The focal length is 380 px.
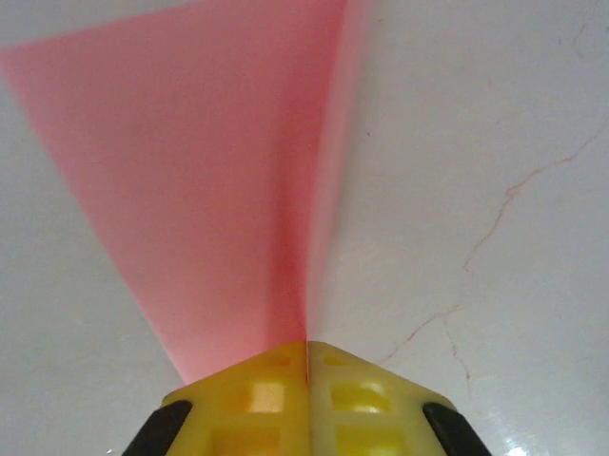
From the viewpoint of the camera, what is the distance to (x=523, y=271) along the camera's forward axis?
131mm

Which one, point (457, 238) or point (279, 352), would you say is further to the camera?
point (457, 238)

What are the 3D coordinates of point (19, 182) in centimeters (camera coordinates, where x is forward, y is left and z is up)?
(9.9, 7.5, 1.2)

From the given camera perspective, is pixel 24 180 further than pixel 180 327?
No

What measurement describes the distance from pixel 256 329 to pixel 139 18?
0.312 ft

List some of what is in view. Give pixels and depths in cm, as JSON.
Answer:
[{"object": "wing", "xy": [182, 162], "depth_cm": 10.2}]

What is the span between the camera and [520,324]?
141 millimetres

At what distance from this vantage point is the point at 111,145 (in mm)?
98

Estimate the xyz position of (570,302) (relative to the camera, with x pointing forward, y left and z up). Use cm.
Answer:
(14.0, -10.1, -2.8)

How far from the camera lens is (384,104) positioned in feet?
0.338

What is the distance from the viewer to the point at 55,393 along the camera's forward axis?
12.6 centimetres

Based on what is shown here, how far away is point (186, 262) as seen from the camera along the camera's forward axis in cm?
11.3

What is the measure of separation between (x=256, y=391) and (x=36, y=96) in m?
0.088

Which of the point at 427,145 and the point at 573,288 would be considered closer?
the point at 427,145

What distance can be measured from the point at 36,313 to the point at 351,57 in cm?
11.9

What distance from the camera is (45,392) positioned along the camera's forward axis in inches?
4.93

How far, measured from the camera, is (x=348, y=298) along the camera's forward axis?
12.6 cm

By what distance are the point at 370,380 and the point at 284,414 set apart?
0.019m
